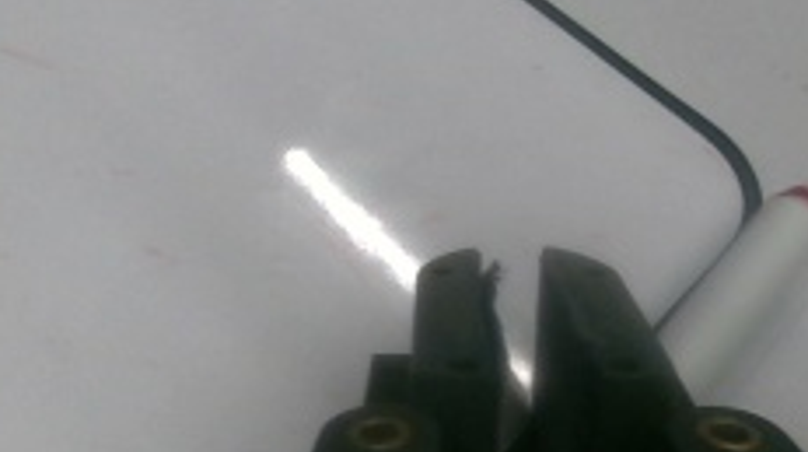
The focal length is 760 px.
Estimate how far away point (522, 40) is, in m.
0.148
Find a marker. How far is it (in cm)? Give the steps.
Position in the image: (711, 324)
Endpoints: (716, 263), (775, 308)
Apparent size = √((775 - 716)² + (308 - 263)²) = 74 px
Actual size ≈ 1.3 cm
Depth = focal length · actual size / apparent size = 760 · 1.3 / 74 = 13.4 cm
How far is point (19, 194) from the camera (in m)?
0.121
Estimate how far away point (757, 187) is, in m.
0.138
